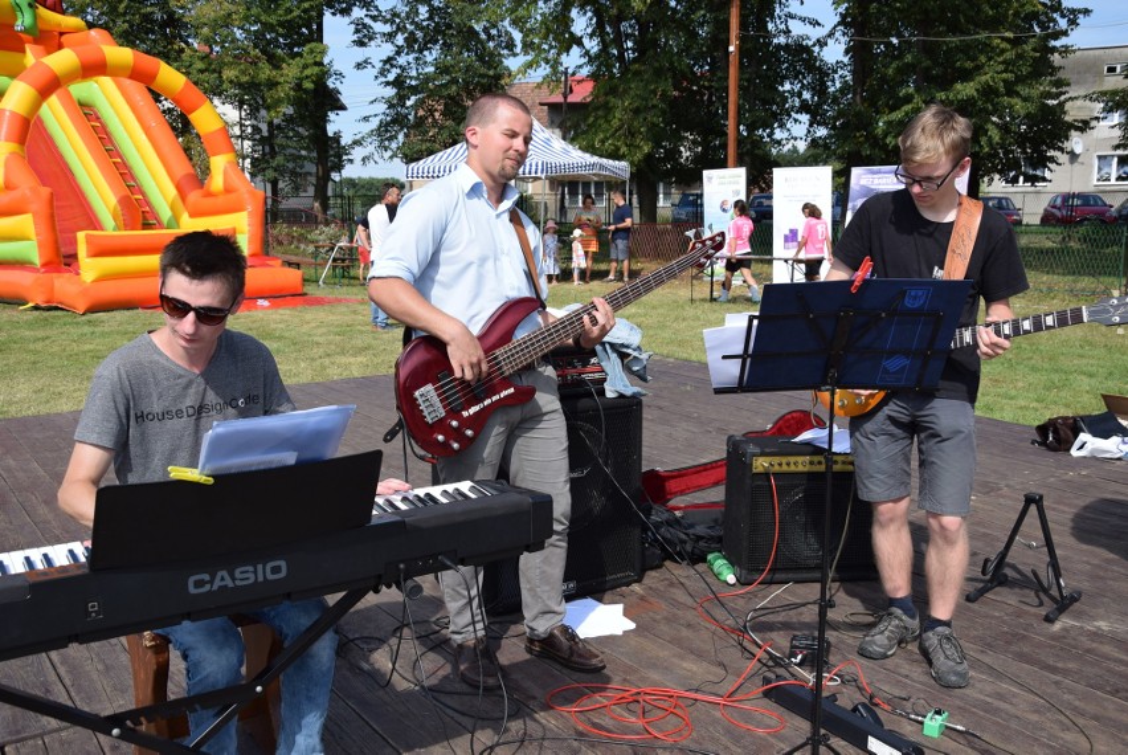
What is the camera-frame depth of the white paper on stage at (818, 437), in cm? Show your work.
Edge pixels: (794, 437), (850, 452)
Real span across the view ~ 28.6 cm
Apparent span = sqrt((850 - 794)**2 + (452 - 437)**2) = 58 px
Focal length ~ 950 px
Distance from the camera = focal length * real span / apparent span = 950 * 28.6 / 58 = 468.4 cm
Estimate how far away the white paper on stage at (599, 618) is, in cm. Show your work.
Edge pixels: (563, 622), (634, 622)
Real span across the view ~ 29.6 cm
Apparent span = 634 - 563 = 71 px
Distance from the camera = focal length * real span / apparent span = 950 * 29.6 / 71 = 396.1 cm
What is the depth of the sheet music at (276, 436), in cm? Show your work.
Edge pixels: (200, 452), (345, 430)
Real span across the view ~ 31.9 cm
Apparent span = sqrt((345 - 200)**2 + (452 - 430)**2) = 147 px
Distance from the camera = focal length * real span / apparent span = 950 * 31.9 / 147 = 206.2 cm
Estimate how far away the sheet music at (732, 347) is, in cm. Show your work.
Edge pixels: (735, 313), (716, 391)
Real span across the view ~ 27.5 cm
Apparent span = sqrt((735 - 716)**2 + (391 - 313)**2) = 80 px
Distance from the camera = focal length * real span / apparent span = 950 * 27.5 / 80 = 326.6 cm
